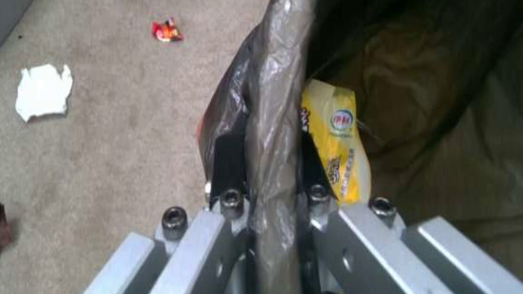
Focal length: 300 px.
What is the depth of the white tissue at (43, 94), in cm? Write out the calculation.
Actual span ≈ 9.3 cm
Endpoints: (38, 66), (48, 115)
Span in the image = √((48 - 38)² + (115 - 66)²) = 50 px
Depth = focal length · actual span / span in the image = 300 · 9.3 / 50 = 55.8 cm
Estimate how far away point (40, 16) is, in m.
0.696
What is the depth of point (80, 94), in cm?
58.8
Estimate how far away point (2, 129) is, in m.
0.525
